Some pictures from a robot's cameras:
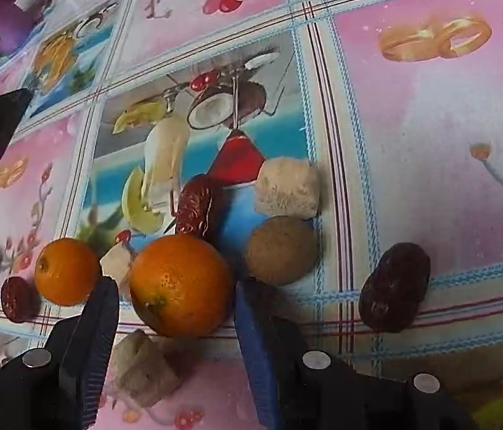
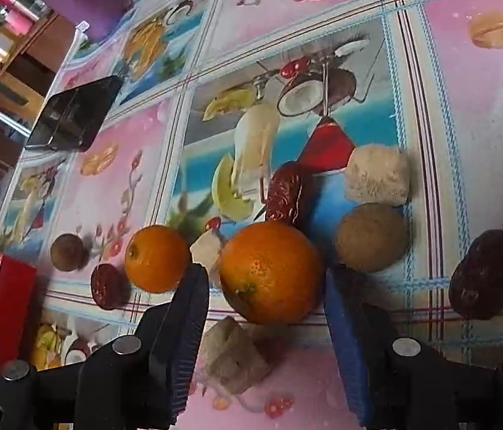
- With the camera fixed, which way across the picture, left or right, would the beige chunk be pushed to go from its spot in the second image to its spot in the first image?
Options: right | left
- left
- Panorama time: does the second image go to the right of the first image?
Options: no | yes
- no
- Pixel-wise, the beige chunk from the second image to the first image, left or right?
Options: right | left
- left
